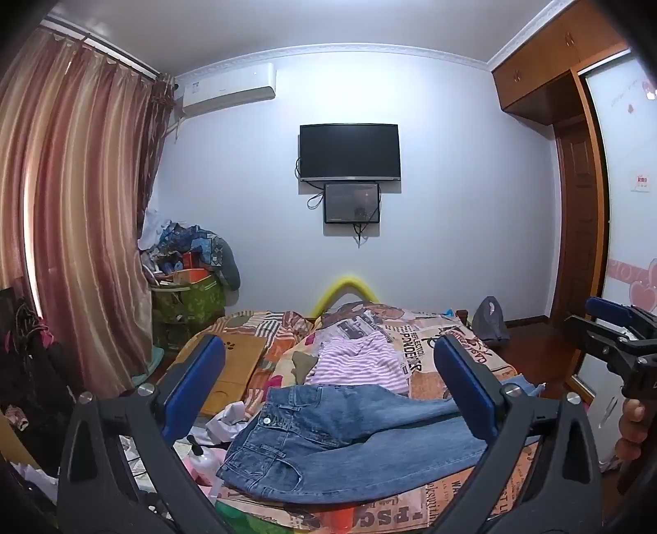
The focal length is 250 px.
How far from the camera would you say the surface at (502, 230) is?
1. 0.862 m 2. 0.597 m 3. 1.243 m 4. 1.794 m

4. 1.794 m

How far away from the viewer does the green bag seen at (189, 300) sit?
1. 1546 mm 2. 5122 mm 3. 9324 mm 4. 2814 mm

1. 1546 mm

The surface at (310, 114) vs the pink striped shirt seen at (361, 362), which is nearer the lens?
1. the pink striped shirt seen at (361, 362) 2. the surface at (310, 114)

1. the pink striped shirt seen at (361, 362)

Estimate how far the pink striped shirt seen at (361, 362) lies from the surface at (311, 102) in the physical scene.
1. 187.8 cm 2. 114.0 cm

1. 187.8 cm

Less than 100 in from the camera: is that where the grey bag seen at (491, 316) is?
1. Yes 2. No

1. Yes

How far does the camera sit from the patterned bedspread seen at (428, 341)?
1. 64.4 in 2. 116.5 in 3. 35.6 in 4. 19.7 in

3. 35.6 in

